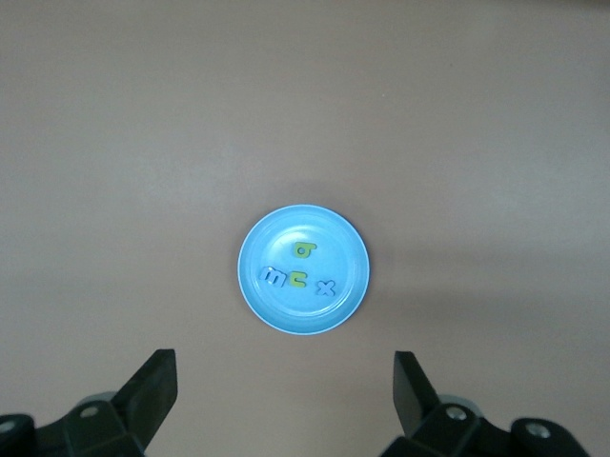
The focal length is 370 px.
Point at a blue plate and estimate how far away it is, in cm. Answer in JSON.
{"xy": [303, 257], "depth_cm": 57.8}
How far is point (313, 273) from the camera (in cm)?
57.9
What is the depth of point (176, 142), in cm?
58.2
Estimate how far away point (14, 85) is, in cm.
58.8
